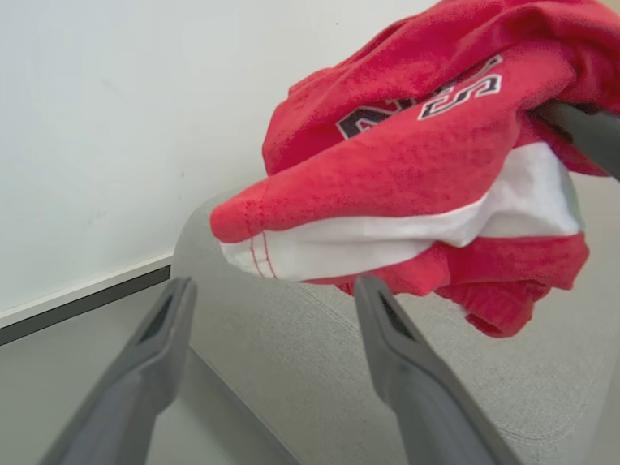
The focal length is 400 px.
Input: Distance of the jersey at (434,150) from the lens? Use m. Tell me briefly.
Output: About 0.14 m from the camera.
Input: Compute the depth of the spot at pixel (435,187) in camera coordinates. Use m. Tell me briefly.
Output: Approximately 0.14 m.
Input: Please report the distance between the lens and the spot at pixel (43,167). Use m. Tell me briefly.
Output: Estimated at 0.59 m.
Input: How far does the jersey at (434,150) sit from the spot at pixel (213,319)? Use m. Tell me briefly.
Output: They're about 0.45 m apart.
Input: Check which of the spot at pixel (80,345) and the spot at pixel (213,319) is farther from the camera. Tell me briefly.
Output: The more distant is the spot at pixel (80,345).
Input: I'm trying to tell which is farther from the camera, the spot at pixel (247,461) or the spot at pixel (580,156). Tell me briefly.
Output: I think the spot at pixel (247,461).
Input: how far away is the spot at pixel (6,356) from the camera in this shot
Use m. Tell me briefly.
Output: I'd say 0.64 m.
Input: Straight-line distance, the spot at pixel (435,187) to the spot at pixel (43,167)? Use m. Tell me briefly.
Output: It comes to 0.65 m.
